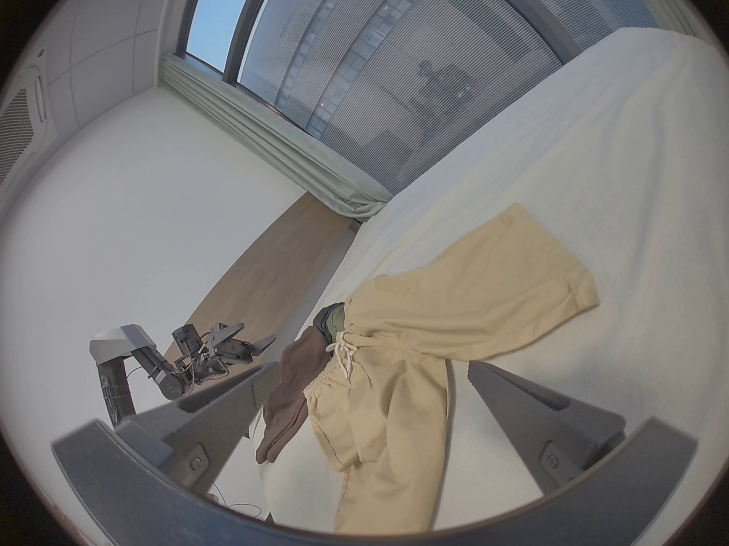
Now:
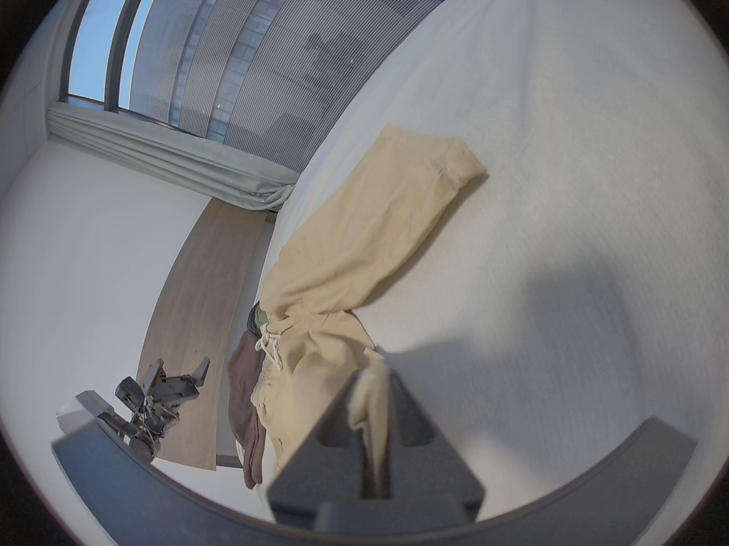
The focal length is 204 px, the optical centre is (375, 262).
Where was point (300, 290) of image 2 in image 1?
[408, 327]
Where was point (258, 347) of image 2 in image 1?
[330, 349]
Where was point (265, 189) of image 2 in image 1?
[358, 200]
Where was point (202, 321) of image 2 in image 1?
[266, 298]
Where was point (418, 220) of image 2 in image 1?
[544, 323]
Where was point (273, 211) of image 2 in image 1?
[358, 221]
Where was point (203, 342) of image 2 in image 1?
[260, 317]
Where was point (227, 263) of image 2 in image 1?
[304, 255]
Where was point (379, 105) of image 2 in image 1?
[502, 170]
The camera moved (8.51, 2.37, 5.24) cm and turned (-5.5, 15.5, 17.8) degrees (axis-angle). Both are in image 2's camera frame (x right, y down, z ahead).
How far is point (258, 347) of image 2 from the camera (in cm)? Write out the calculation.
Match in image 1: (330, 349)
Lens distortion: too large to triangulate
Estimated depth ≈ 37.7 cm
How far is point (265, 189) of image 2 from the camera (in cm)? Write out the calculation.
Match in image 1: (358, 200)
Lens distortion: too large to triangulate
Estimated depth ≈ 109.9 cm
